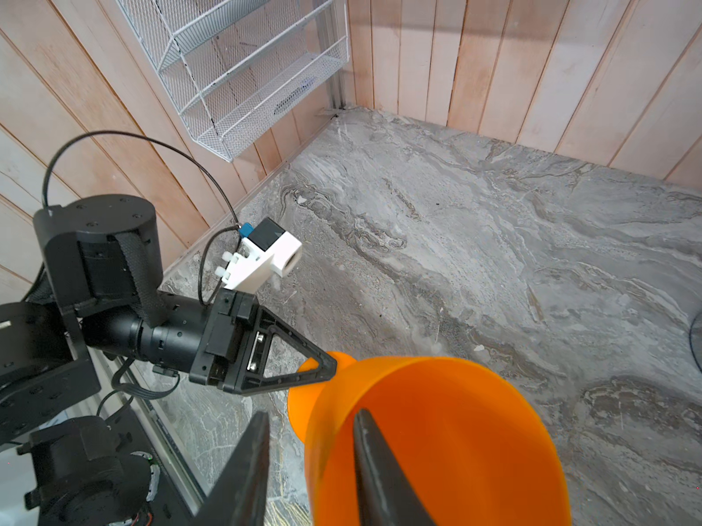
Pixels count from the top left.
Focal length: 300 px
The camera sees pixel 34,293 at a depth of 193 millimetres.
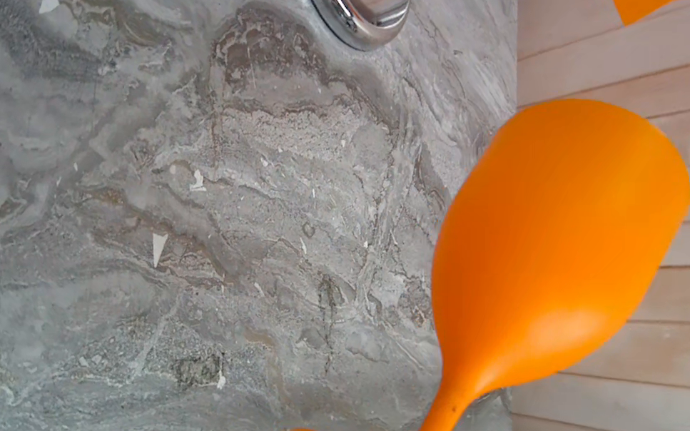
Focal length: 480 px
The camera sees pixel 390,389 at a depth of 449 millimetres.
